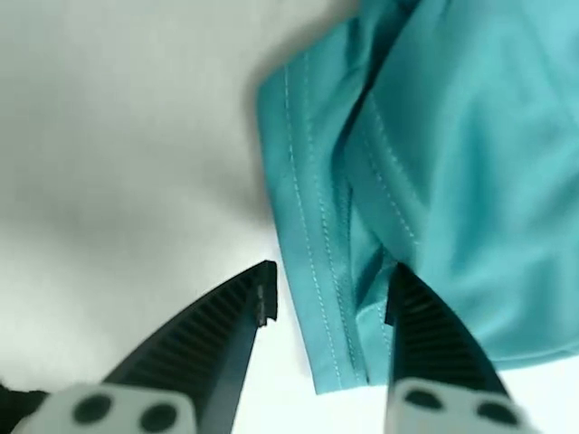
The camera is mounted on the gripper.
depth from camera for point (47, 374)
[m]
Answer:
Around 0.162 meters.
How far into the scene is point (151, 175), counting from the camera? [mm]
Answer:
I'd say 130 millimeters.
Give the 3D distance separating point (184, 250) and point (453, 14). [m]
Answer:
approx 0.108 meters
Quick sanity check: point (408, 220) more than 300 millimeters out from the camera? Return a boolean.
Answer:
False
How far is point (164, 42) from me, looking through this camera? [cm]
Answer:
Somewhere near 11.5 centimeters.
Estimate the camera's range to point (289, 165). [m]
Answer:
The camera is 0.125 meters from point (289, 165).
